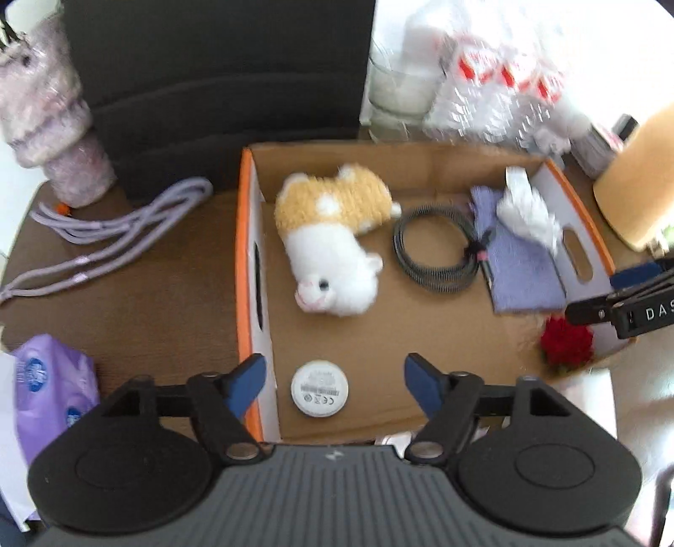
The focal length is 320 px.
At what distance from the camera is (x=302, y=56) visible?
0.658ft

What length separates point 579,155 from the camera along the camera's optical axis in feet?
1.348

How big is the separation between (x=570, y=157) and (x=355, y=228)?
0.481m

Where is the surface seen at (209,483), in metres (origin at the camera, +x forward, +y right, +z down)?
(0.045, -0.023, 0.037)

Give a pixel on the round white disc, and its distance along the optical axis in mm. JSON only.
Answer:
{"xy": [319, 388], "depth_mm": 214}

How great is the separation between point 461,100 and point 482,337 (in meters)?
0.275

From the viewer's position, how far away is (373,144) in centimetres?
25.4

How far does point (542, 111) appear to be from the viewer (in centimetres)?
32.2

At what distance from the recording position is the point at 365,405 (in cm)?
22.1

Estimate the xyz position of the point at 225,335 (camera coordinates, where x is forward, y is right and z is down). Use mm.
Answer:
(237, -88, 43)

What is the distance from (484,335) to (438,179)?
16.1 cm

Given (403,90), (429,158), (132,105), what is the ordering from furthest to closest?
(403,90) > (429,158) > (132,105)

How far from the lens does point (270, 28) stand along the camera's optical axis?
0.175m

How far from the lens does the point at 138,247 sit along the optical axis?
25.4 centimetres

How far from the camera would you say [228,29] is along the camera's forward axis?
16.9 cm

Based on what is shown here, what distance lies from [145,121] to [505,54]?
39.1 centimetres

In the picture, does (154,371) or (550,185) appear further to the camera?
(550,185)

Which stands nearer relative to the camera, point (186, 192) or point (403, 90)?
point (186, 192)

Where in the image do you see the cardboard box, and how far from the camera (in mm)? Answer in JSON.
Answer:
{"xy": [249, 269], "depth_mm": 189}
